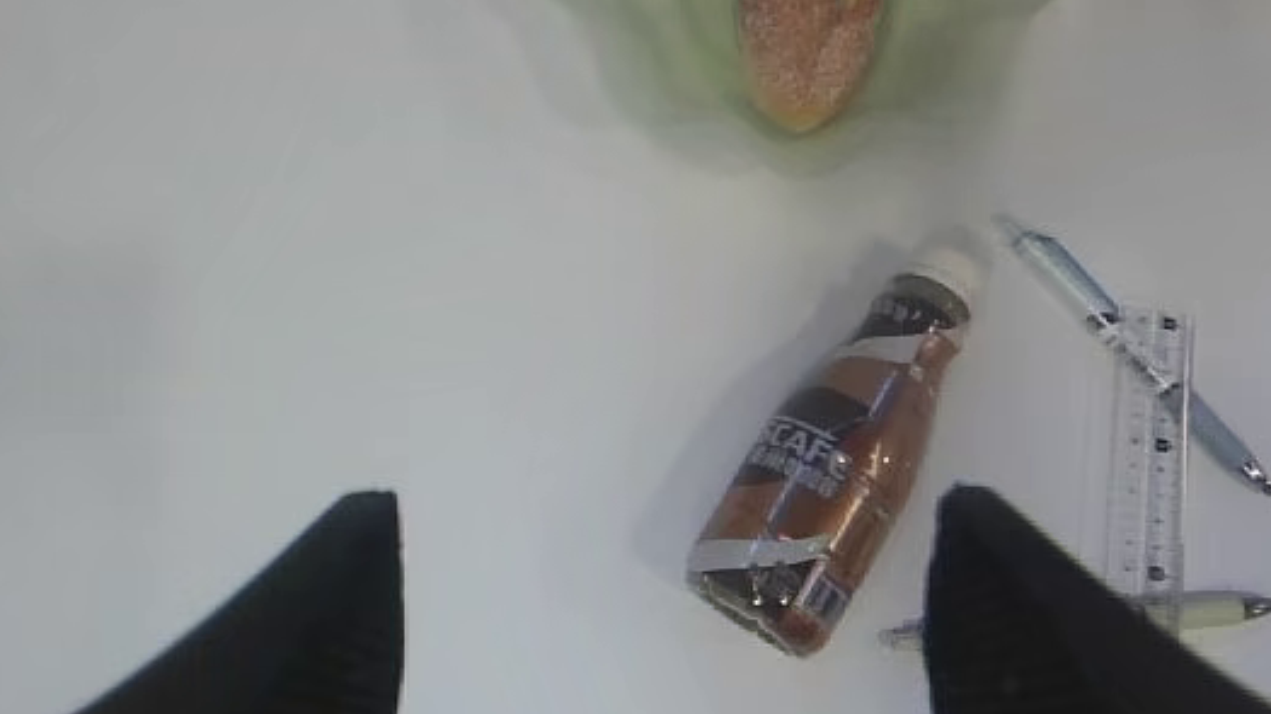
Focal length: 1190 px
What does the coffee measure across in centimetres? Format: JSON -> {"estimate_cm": 5.7}
